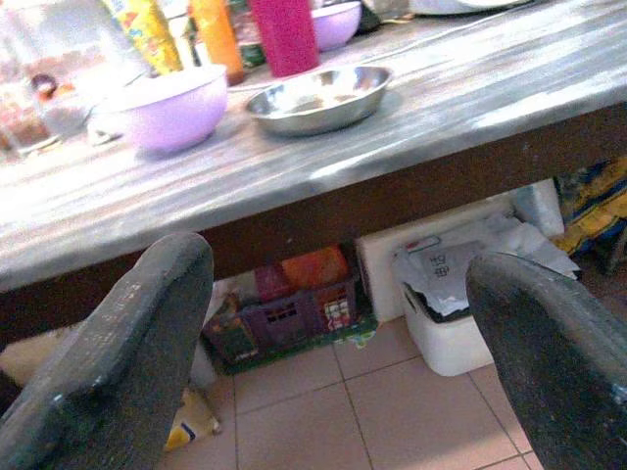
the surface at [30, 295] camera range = 32.3 cm
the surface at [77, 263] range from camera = 31.4 cm
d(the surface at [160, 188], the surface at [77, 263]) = 9.5 cm
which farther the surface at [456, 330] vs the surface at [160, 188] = the surface at [456, 330]
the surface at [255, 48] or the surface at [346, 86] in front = the surface at [346, 86]
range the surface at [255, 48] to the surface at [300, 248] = 54.1 cm
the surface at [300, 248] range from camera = 36.3 cm
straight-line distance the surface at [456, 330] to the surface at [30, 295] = 74.1 cm
